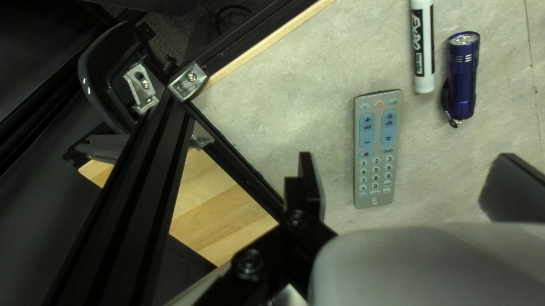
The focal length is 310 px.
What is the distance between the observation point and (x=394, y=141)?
332mm

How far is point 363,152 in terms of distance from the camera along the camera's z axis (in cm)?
33.7

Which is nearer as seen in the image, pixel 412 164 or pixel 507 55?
pixel 507 55

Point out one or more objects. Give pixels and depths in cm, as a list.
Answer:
- remote control [377, 149]: 33.6 cm
- flashlight [462, 75]: 29.5 cm
- capped marker [423, 49]: 28.0 cm

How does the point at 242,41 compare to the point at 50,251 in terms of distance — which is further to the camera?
the point at 50,251

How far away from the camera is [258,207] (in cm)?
40.4

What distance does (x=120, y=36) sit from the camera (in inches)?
13.53

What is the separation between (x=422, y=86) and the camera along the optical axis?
304mm

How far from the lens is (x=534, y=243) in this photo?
0.075 metres

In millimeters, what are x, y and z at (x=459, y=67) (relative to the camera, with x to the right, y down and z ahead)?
(175, -80, 290)

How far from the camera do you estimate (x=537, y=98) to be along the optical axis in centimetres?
34.6

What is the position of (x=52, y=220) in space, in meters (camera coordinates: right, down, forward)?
(-0.400, 0.123, 0.561)

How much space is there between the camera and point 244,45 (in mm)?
282

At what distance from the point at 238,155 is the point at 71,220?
16.92 inches

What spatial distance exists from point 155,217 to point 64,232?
49.3cm

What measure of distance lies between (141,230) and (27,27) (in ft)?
2.714

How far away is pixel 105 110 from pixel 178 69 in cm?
7.3

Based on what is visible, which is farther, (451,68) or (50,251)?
(50,251)
